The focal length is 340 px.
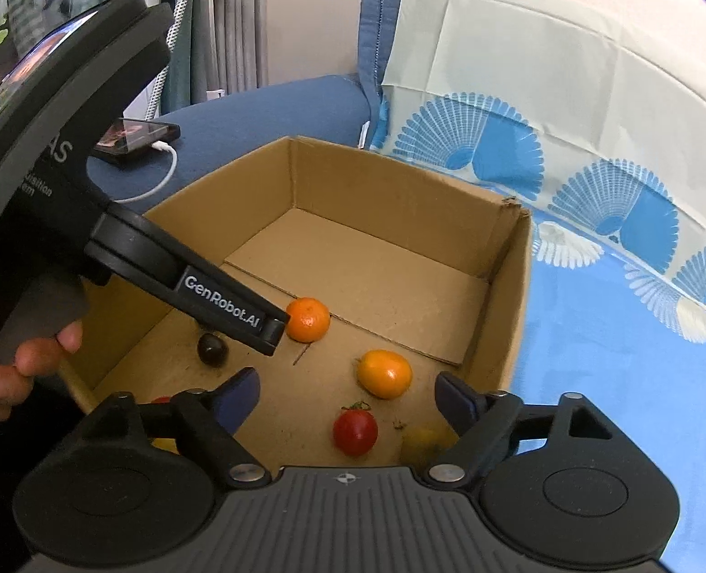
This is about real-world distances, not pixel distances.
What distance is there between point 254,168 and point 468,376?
11.29 inches

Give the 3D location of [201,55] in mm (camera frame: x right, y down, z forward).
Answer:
(-348, -538, 596)

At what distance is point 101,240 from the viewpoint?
8.6 centimetres

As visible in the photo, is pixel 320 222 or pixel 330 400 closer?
pixel 330 400

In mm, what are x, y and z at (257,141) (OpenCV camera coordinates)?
(-110, -169, 359)

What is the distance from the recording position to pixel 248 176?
0.33 metres

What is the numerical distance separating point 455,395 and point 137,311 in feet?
0.86

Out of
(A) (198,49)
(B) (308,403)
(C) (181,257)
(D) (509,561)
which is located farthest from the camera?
(A) (198,49)

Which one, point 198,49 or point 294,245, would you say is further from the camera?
point 198,49

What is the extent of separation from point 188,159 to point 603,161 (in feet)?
1.93

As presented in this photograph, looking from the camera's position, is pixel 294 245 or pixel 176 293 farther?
pixel 294 245

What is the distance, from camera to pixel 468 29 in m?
0.43

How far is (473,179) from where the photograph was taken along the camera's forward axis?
549mm

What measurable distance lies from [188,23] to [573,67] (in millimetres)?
761

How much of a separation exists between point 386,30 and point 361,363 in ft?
1.92

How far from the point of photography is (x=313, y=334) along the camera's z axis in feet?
0.90

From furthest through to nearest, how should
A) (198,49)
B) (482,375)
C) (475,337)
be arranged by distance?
1. (198,49)
2. (475,337)
3. (482,375)

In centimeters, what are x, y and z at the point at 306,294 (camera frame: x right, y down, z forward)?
(-4.4, 0.8, 32.3)

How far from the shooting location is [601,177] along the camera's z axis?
428 mm

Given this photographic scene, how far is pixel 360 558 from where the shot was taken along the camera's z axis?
0.04 m

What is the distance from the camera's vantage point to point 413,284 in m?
0.34

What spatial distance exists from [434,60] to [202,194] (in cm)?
45.6

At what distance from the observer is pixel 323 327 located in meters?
0.28
